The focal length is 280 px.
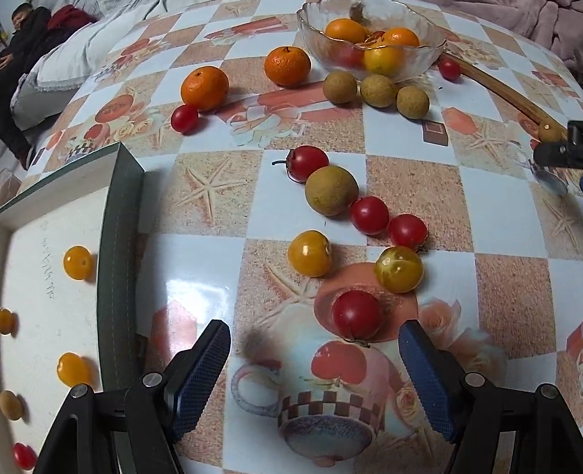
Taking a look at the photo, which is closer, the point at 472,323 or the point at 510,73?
the point at 472,323

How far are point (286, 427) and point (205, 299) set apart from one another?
78 mm

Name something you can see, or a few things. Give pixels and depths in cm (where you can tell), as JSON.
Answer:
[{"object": "white tray", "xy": [42, 231]}, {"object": "red tomato", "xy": [356, 314], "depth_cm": 11.2}, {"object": "yellow tomato", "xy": [399, 269], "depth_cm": 11.9}, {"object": "patterned table", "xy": [204, 285], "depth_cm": 14.4}]

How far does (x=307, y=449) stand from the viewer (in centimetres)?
10.5

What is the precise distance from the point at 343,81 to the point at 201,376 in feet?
0.635

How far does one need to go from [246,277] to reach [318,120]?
4.68 inches

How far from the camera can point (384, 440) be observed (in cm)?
10.2

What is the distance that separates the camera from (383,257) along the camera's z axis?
12.6cm

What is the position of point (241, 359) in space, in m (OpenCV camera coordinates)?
(-0.026, 0.060, 0.126)

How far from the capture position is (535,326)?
112 mm

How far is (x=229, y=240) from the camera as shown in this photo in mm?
153

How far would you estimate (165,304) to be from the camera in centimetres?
14.1

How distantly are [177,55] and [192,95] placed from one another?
14.5 centimetres

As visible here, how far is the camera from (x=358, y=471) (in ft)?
0.317

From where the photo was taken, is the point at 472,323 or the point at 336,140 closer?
the point at 472,323

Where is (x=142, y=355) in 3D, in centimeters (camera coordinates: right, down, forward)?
(-8.6, 6.5, 13.0)

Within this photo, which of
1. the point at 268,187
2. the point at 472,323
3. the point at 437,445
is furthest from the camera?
the point at 268,187

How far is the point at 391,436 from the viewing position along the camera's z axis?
103 millimetres
